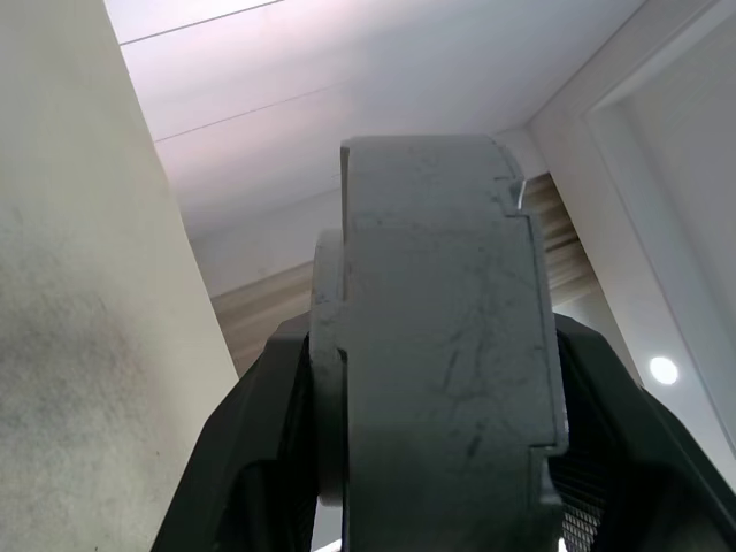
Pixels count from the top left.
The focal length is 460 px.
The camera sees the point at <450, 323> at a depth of 66 mm.
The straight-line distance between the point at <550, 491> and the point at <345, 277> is 41 mm.
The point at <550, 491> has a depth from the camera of 60 mm.
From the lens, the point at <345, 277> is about 69 mm away.
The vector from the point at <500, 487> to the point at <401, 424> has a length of 16 mm.
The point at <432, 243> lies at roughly 71 mm from the camera.
